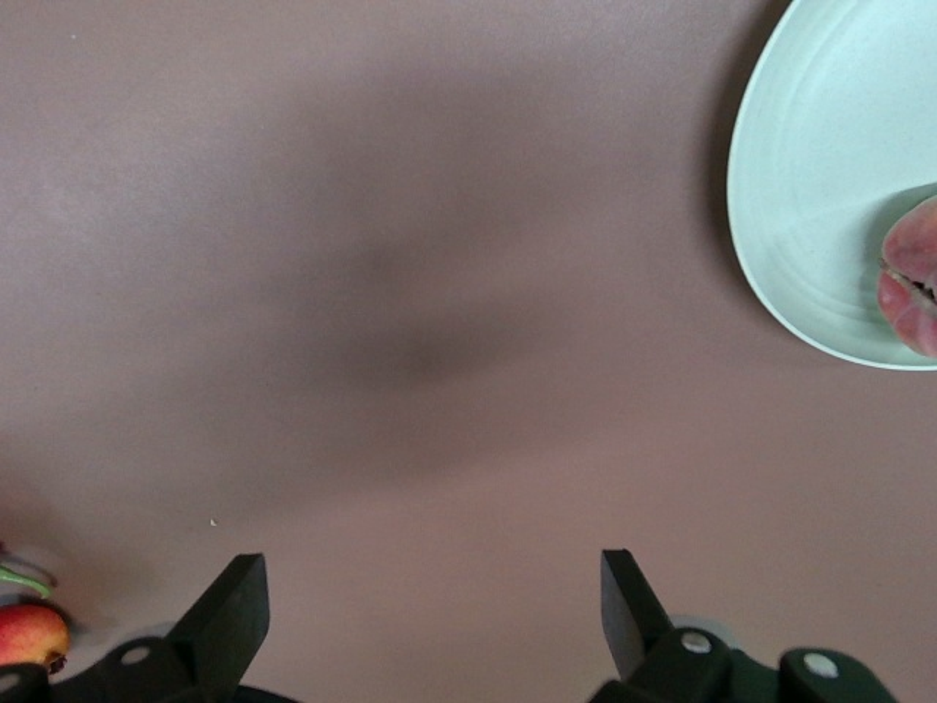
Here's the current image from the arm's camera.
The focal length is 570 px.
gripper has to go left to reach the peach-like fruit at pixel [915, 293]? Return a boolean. false
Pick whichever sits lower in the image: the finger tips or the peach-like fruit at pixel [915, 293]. the finger tips
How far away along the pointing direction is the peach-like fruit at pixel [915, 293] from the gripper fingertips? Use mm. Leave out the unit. 103
